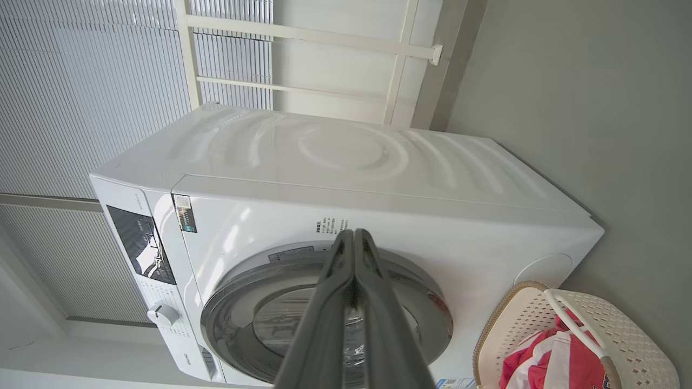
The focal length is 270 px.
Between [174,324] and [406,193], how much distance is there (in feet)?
1.840

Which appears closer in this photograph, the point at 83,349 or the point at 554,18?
the point at 554,18

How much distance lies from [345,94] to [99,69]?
1.124 metres

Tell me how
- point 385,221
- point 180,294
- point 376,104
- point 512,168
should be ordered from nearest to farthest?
point 385,221
point 180,294
point 512,168
point 376,104

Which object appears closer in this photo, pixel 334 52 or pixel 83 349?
pixel 334 52

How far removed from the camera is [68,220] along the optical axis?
1534mm

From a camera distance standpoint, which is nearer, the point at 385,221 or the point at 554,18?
the point at 385,221

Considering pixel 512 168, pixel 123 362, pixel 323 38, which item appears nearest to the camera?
pixel 512 168

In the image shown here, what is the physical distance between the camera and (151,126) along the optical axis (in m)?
1.280

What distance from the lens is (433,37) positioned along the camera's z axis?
3.707ft

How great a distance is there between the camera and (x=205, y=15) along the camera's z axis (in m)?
1.066

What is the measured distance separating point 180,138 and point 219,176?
179 millimetres

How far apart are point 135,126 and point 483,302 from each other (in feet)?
5.293

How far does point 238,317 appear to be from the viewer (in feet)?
1.608

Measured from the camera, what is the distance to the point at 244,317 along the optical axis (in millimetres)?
502

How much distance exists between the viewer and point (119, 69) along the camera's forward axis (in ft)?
3.775

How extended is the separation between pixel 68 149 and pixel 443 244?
6.163ft

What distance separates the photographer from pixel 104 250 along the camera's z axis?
5.451 feet

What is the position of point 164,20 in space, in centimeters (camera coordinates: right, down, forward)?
(-75.1, -71.7, 106.3)

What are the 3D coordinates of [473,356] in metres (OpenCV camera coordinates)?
(0.286, 0.367, 0.582)

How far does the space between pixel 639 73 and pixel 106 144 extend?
1.943m

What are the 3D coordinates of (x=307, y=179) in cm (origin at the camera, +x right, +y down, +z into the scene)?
(-6.3, -2.2, 43.9)

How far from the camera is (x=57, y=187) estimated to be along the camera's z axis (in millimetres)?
1447
